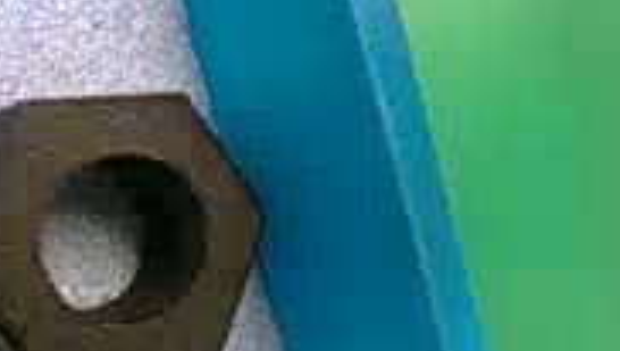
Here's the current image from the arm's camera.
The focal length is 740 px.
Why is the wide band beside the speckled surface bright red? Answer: The band is blue, not red.
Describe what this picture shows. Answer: A brownish six-sided metal nut lies on a speckled grey surface next to a blue band, with a blurry green area on the right.
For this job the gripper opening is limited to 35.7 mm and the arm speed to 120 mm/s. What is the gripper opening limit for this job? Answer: The gripper opening is limited to 35.7 mm.
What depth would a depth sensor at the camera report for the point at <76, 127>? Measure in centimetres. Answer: Approx. 22.7 cm
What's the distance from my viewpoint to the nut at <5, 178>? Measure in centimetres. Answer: Approx. 21.3 cm
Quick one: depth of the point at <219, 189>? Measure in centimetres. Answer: Approx. 25.5 cm
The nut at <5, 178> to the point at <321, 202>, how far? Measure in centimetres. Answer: Approx. 10.1 cm
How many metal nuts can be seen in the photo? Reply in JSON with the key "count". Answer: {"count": 1}
